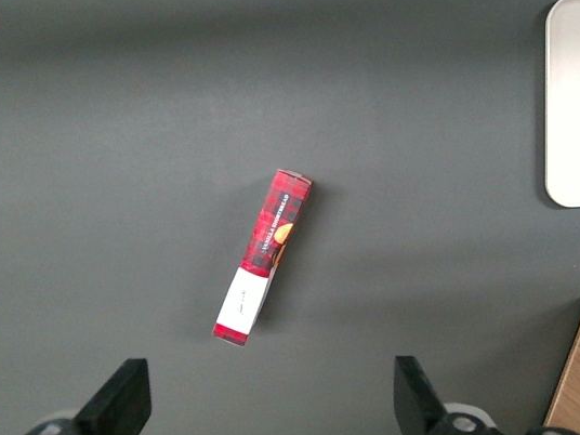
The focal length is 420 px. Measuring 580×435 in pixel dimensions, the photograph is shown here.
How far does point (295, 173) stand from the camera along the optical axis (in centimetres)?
54.9

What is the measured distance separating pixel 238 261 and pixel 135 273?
143mm

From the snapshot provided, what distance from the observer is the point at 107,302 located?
1.912ft

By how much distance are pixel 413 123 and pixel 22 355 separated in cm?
62.7

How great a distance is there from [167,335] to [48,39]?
16.55 inches

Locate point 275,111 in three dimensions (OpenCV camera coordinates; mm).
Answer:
(-19, -136, 545)

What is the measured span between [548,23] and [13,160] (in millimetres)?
709

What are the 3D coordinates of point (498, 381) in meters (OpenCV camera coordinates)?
(0.288, 0.227, 0.567)

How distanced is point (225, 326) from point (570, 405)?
45.7 cm

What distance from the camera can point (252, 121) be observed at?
0.55m

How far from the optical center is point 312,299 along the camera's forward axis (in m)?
0.57

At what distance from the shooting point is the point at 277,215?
1.571ft

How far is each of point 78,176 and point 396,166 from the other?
422mm

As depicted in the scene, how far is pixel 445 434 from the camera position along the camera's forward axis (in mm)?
93

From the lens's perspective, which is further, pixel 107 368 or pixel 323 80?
pixel 107 368

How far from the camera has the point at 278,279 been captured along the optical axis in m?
0.57

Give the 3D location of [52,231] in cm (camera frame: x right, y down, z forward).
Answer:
(-32.3, 1.9, 57.6)

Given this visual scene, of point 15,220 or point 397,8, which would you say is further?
point 15,220

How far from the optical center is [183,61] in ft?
1.79

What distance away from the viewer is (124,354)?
601mm
